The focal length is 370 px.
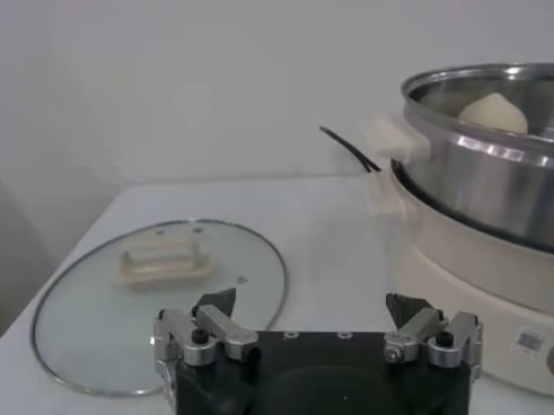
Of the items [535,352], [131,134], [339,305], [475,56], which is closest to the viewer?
[535,352]

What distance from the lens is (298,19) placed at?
1.733 ft

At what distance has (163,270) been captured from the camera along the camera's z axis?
0.417 m

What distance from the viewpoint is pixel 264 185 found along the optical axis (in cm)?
62.8

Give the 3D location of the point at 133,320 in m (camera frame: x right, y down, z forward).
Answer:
(-0.150, 0.119, 0.393)

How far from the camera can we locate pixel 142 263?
0.420 meters

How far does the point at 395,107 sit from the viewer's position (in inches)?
23.02

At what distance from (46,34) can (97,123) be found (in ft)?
0.450

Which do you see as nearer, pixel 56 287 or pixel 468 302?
pixel 468 302

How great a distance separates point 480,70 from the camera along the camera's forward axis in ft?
1.306

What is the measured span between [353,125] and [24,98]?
20.48 inches

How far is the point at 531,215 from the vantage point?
0.227 m

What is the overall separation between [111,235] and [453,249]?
0.452 metres

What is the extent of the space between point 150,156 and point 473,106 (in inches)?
19.28

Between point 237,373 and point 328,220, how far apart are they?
402mm

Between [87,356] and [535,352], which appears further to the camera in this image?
[87,356]

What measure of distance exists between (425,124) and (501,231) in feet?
0.306

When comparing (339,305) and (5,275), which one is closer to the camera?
(339,305)

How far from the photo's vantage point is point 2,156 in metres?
0.635

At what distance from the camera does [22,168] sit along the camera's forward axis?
25.45 inches

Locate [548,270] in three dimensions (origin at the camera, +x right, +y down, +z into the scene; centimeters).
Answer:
(17.8, 4.1, 23.3)

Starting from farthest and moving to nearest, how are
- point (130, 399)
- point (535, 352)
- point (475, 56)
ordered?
point (475, 56), point (130, 399), point (535, 352)

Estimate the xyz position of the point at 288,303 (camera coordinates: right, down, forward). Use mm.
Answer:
(12, 103, 395)
